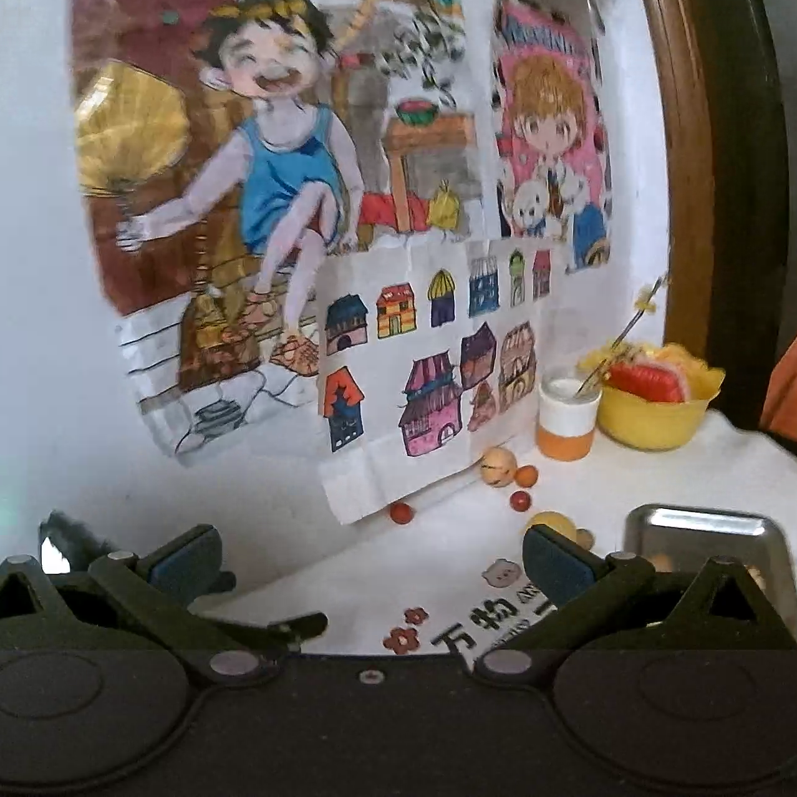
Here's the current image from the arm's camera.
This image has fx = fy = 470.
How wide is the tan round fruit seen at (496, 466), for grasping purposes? 4.6 cm
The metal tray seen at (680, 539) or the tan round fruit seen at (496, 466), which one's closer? the metal tray
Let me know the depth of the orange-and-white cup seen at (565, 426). 56.4 cm
